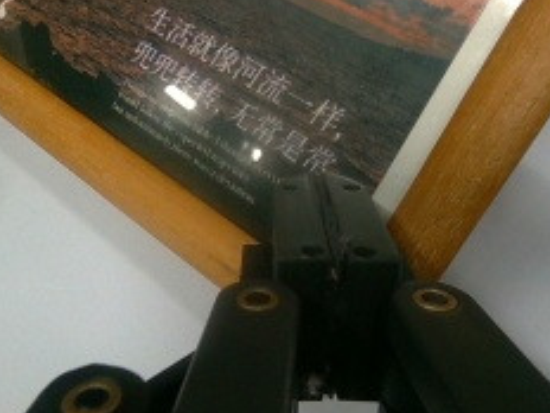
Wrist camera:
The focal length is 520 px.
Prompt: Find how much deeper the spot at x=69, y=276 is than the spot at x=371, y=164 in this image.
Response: around 4.3cm

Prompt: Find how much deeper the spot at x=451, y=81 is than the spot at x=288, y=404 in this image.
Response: around 4.9cm

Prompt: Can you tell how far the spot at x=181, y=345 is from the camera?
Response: around 13.0cm

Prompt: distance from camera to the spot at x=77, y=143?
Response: around 13.6cm

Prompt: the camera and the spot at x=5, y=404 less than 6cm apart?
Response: no

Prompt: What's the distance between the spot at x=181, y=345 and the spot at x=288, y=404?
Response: around 8.1cm

